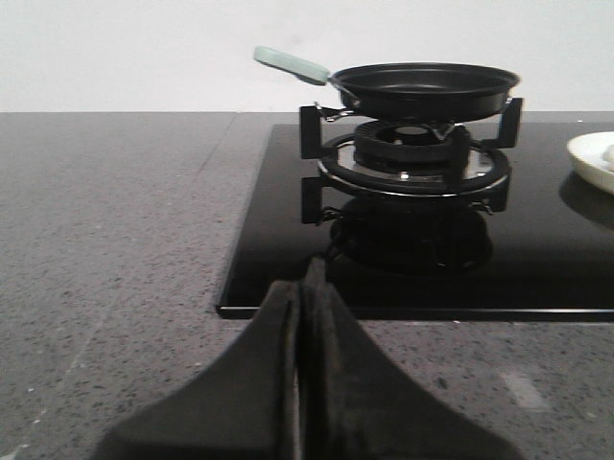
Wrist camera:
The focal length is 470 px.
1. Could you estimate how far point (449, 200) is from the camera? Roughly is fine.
38 centimeters
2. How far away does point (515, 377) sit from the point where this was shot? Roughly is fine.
21 centimeters
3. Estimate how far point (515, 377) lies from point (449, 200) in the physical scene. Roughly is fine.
19 centimeters
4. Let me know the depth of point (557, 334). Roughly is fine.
24 centimeters
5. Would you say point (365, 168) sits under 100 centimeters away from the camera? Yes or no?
yes
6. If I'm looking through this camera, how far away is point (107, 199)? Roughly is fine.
40 centimeters
